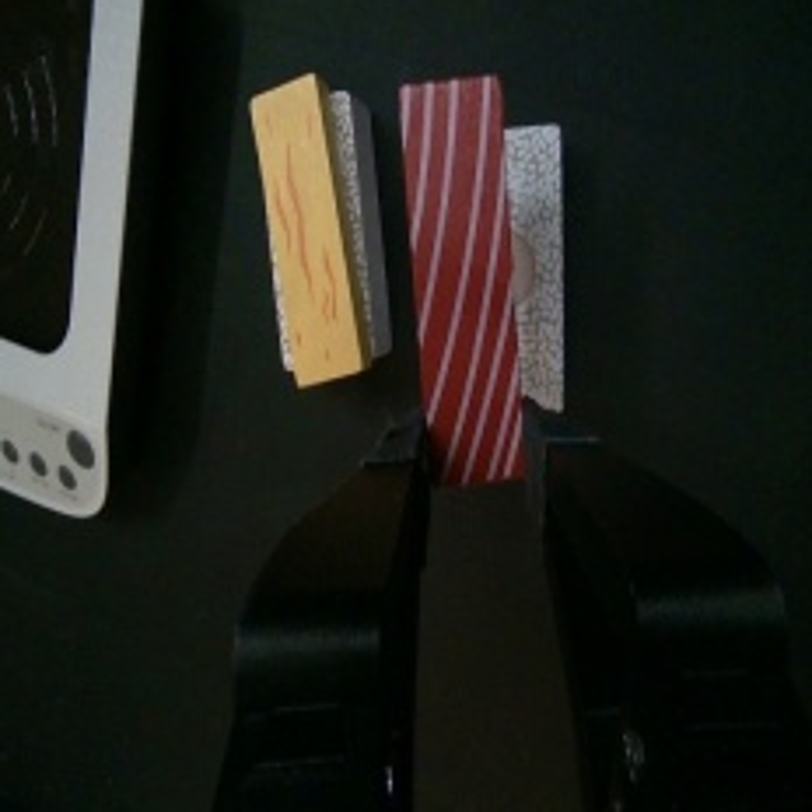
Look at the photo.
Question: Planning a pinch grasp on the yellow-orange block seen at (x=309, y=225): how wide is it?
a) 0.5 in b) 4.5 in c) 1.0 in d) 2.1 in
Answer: c

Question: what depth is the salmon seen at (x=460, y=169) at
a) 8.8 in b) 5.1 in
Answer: b

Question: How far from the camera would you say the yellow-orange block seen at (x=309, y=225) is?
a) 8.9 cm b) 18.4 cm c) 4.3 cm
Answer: b

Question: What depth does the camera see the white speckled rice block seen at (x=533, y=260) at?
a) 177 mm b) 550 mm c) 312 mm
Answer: a

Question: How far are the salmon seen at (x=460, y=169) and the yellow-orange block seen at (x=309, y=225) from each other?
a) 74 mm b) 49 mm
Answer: a

